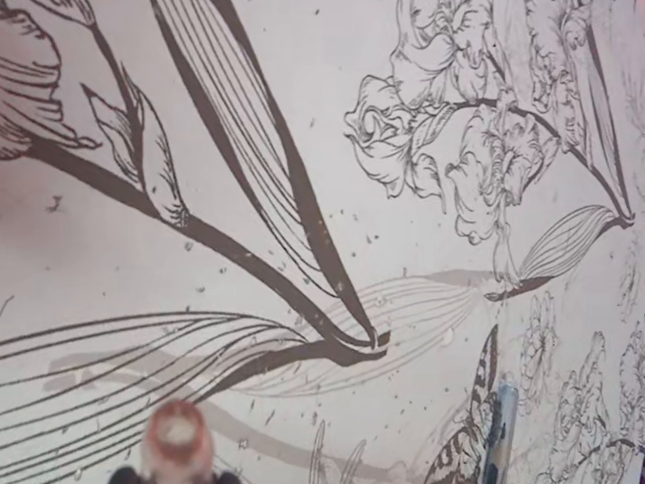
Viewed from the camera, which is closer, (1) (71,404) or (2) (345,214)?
(1) (71,404)

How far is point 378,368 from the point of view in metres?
0.259

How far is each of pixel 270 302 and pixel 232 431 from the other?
38 mm

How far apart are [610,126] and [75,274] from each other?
41.3cm

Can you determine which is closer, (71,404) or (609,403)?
(71,404)

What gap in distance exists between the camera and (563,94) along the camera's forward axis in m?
0.383

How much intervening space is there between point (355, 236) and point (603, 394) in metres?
0.348

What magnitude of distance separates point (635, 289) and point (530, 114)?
260 millimetres

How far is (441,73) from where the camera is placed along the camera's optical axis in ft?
0.882

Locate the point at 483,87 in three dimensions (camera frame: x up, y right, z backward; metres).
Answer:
(0.069, 0.071, -0.301)

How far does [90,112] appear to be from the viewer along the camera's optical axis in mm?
135

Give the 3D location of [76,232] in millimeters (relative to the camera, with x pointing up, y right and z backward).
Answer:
(2, -59, -138)

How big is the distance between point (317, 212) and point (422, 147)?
0.072 m

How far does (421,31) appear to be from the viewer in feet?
0.825

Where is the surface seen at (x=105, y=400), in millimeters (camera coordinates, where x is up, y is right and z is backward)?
(-38, -56, -152)

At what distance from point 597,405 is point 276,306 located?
37.4 centimetres

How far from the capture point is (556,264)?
1.336ft

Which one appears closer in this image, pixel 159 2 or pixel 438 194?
pixel 159 2

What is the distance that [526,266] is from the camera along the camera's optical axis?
0.369 metres

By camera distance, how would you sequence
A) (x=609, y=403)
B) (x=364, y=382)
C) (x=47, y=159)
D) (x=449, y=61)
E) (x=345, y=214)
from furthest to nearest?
(x=609, y=403) → (x=449, y=61) → (x=364, y=382) → (x=345, y=214) → (x=47, y=159)

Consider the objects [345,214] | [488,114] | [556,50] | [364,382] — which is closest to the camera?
[345,214]

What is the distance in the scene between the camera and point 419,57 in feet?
0.833

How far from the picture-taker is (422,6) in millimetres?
251
